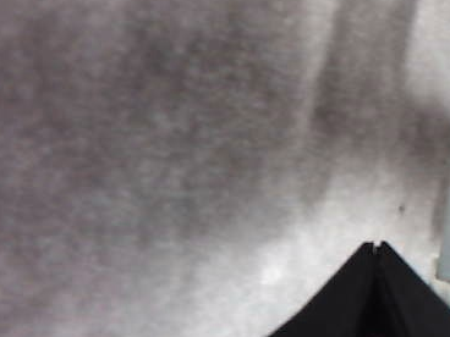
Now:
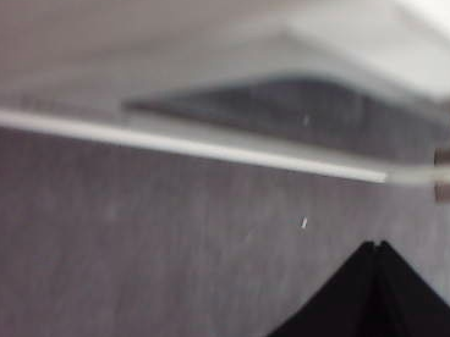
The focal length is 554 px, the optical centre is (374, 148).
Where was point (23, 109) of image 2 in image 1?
out of view
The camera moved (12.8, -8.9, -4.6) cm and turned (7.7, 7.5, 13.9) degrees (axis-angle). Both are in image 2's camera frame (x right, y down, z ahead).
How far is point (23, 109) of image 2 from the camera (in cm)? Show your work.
In image 1: out of view, so can't triangulate
Depth by eye ≈ 18.4 cm
